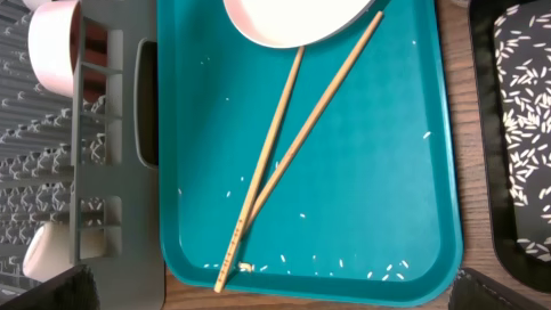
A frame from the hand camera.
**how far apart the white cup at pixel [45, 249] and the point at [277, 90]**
Roughly 278 millimeters.

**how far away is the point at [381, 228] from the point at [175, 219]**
Roughly 229 millimeters.

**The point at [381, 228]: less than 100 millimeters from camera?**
No.

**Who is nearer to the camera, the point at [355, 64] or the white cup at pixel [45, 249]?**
The point at [355, 64].

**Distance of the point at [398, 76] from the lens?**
Roughly 283 millimeters.

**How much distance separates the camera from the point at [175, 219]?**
Roughly 407 millimeters.

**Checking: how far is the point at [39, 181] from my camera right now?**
Roughly 528 millimeters.

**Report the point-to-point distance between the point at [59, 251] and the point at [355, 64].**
Roughly 334 millimeters.

